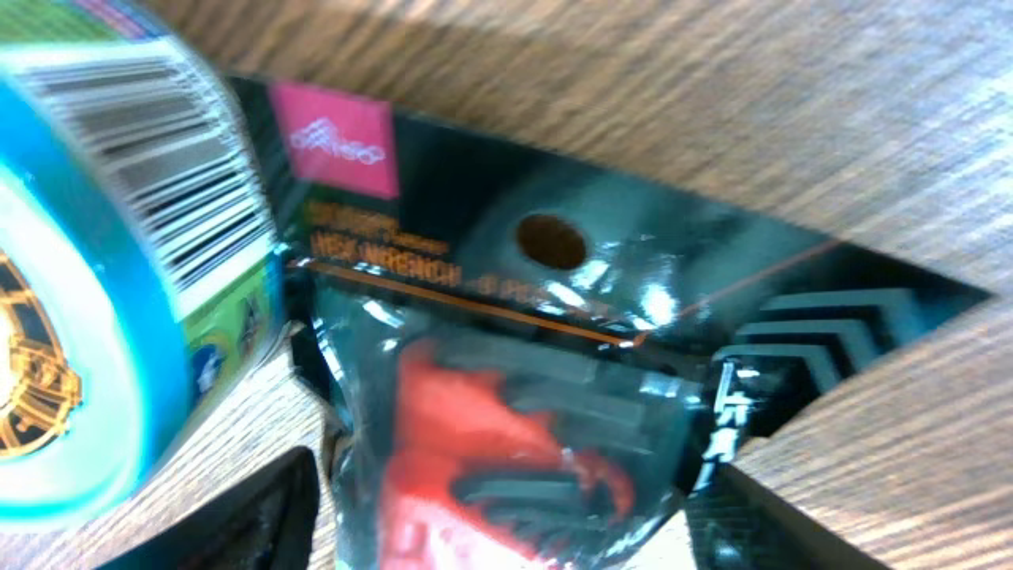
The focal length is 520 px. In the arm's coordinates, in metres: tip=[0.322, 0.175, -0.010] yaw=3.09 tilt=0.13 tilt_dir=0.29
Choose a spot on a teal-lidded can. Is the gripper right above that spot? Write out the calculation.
Teal-lidded can: at (143, 279)
Going straight down, the gripper lands at: (500, 472)
Error right in the image ≈ -0.036 m
Error up in the image ≈ 0.049 m
Image right, in the arm's axes = (cos(yaw), sin(yaw)) = (cos(3.09), sin(3.09)) = (-0.999, 0.052)
Image up, in the arm's axes = (-sin(yaw), cos(yaw)) = (-0.052, -0.999)
Move = error right * image right + error up * image up = -0.036 * (-0.999, 0.052) + 0.049 * (-0.052, -0.999) = (0.033, -0.051) m
Target = tip + move = (0.322, 0.175) + (0.033, -0.051) = (0.355, 0.124) m
Distance to move = sqrt(0.033^2 + (-0.051)^2) = 0.061 m
Lined up (within 0.02 m)? 0.061 >= 0.02, so no
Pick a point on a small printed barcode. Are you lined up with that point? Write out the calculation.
Small printed barcode: at (138, 105)
Going straight down, the gripper lands at: (500, 472)
Error right in the image ≈ -0.038 m
Error up in the image ≈ 0.066 m
Image right, in the arm's axes = (cos(yaw), sin(yaw)) = (cos(3.09), sin(3.09)) = (-0.999, 0.052)
Image up, in the arm's axes = (-sin(yaw), cos(yaw)) = (-0.052, -0.999)
Move = error right * image right + error up * image up = -0.038 * (-0.999, 0.052) + 0.066 * (-0.052, -0.999) = (0.035, -0.068) m
Target = tip + move = (0.322, 0.175) + (0.035, -0.068) = (0.357, 0.107) m
Distance to move = sqrt(0.035^2 + (-0.068)^2) = 0.076 m
Lined up (within 0.02 m)? 0.076 >= 0.02, so no
